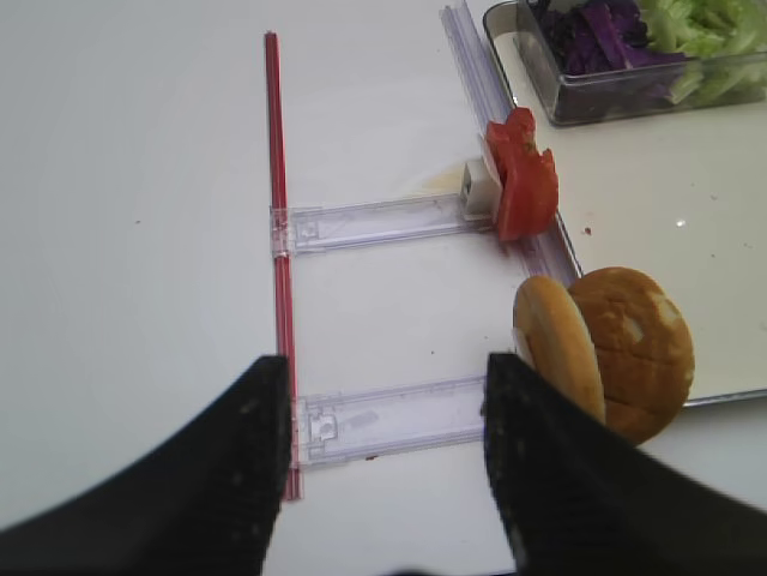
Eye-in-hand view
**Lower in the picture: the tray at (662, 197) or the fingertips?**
In the picture, the fingertips appear lower than the tray at (662, 197).

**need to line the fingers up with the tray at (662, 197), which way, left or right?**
Hmm, right.

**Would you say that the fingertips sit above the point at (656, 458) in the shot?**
Yes.

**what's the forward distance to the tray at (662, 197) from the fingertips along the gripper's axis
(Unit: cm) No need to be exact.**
The tray at (662, 197) is 30 cm ahead.

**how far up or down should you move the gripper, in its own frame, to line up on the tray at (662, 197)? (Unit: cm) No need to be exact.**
Go 4 cm down.

